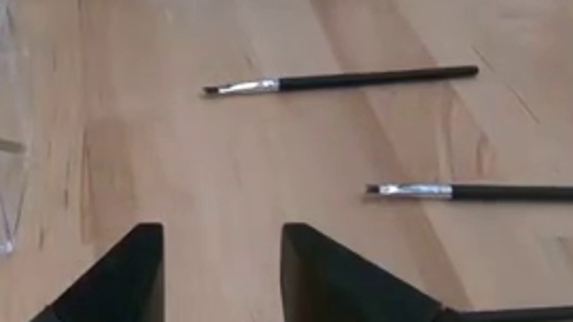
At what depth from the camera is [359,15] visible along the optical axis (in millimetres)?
401

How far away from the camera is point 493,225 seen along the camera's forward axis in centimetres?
30.3

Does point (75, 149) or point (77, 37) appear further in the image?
point (77, 37)

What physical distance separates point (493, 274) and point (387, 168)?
0.208 feet

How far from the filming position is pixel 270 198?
0.298m

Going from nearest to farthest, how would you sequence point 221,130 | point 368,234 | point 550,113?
point 368,234 → point 221,130 → point 550,113

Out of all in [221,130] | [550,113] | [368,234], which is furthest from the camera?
[550,113]

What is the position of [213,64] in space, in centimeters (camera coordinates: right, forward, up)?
(-3.9, 35.6, 5.0)

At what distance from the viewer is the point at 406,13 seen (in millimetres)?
408

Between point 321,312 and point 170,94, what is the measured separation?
0.261 m

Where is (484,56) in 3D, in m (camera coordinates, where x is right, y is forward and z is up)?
(0.102, 0.386, 0.056)

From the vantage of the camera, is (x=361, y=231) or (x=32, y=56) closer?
(x=361, y=231)

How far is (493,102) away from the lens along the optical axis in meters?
0.359

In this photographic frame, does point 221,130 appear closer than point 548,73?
Yes

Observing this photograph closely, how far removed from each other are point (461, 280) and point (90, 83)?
192 millimetres

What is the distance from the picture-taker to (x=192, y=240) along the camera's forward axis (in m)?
0.276

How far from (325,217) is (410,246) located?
1.38 inches

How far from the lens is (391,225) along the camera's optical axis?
296 mm

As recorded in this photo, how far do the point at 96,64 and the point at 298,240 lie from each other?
269 mm

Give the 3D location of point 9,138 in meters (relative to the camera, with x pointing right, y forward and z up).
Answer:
(-0.128, 0.302, 0.010)

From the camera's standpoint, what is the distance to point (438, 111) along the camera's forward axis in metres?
0.350

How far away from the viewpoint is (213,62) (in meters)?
0.357

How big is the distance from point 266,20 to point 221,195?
5.28 inches
